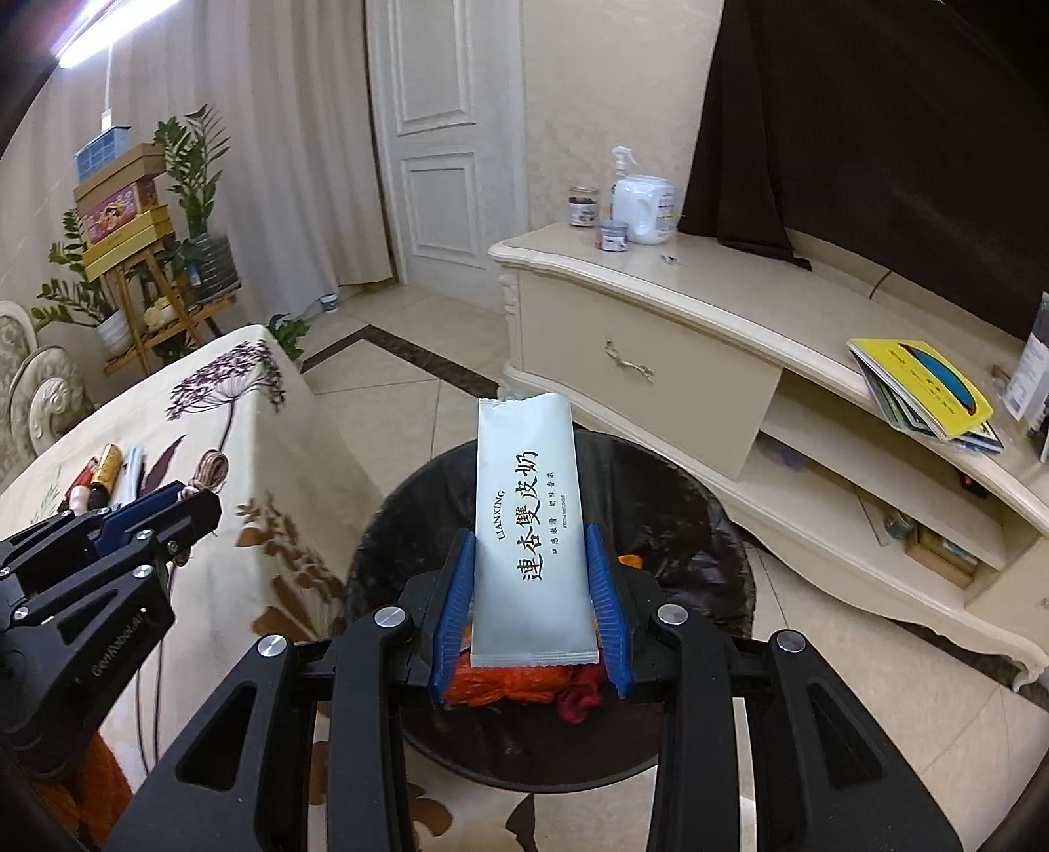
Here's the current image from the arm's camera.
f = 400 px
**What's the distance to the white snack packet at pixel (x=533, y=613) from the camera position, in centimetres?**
10.5 cm

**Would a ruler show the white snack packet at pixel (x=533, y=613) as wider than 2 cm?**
Yes

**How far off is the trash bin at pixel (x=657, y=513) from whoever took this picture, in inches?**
12.7 in

